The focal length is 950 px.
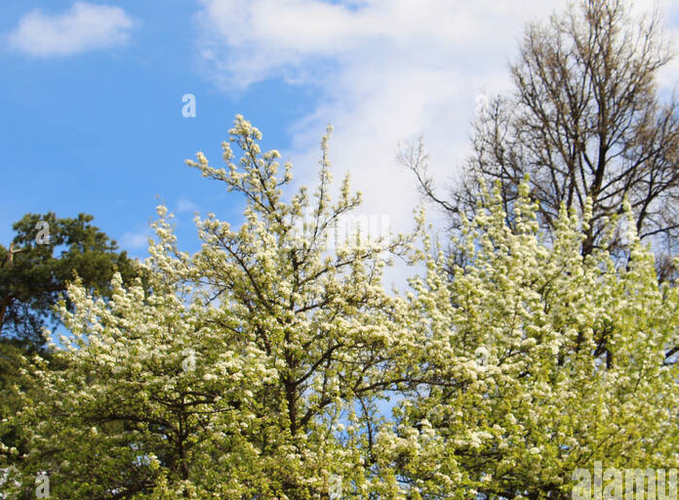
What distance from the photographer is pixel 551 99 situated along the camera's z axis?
27056mm

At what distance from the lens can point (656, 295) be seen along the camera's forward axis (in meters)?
18.7

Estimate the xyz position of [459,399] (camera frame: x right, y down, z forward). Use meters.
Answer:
(2.14, 2.69, 16.88)

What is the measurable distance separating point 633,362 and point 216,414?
8218 millimetres

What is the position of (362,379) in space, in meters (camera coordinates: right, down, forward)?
(0.43, 2.46, 17.89)

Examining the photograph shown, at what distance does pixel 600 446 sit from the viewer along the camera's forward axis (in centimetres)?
1651

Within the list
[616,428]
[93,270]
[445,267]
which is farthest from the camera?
[93,270]

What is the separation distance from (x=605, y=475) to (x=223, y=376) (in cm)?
689

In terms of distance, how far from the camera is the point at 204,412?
1719 centimetres

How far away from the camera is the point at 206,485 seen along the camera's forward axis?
16559 millimetres

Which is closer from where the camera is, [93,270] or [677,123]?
[677,123]

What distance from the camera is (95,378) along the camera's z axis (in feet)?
61.8

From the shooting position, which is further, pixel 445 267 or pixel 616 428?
pixel 445 267

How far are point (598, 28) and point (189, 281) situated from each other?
49.6 feet

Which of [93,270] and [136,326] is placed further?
[93,270]

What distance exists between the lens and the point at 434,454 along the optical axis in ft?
52.8

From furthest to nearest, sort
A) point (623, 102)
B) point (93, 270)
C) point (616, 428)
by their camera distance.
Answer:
point (93, 270), point (623, 102), point (616, 428)

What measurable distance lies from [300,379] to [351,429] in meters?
1.42

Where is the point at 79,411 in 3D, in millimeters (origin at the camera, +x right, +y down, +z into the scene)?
(-5057, 3143, 18286)

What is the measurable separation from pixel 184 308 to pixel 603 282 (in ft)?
28.8

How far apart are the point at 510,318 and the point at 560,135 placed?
923 cm

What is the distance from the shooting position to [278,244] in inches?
712

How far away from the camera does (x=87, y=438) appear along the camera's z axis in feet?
60.4
